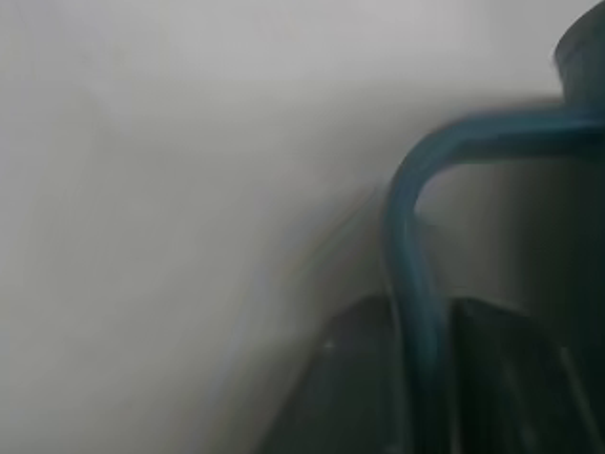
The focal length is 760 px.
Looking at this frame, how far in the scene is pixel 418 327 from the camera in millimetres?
83

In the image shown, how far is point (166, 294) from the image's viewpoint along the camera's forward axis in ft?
0.326

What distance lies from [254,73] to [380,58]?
0.020 meters

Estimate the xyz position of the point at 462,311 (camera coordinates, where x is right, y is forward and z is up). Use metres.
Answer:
(0.017, 0.079, -0.009)

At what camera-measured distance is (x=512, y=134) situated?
0.311 ft

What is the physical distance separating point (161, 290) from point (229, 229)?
0.040 feet

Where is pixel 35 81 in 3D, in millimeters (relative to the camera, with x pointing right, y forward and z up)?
(-33, 99, 18)

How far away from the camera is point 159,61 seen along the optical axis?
0.104 meters

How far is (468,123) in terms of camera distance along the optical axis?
0.314ft

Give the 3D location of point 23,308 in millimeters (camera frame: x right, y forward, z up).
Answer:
(-34, 95, -10)

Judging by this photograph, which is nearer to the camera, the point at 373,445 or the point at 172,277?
the point at 373,445

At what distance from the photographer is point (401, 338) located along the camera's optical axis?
0.265ft

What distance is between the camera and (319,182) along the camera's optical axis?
107mm

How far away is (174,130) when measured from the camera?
0.103 metres

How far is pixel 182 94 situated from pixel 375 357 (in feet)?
0.162

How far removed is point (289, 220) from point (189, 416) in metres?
0.029

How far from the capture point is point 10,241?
0.312 feet
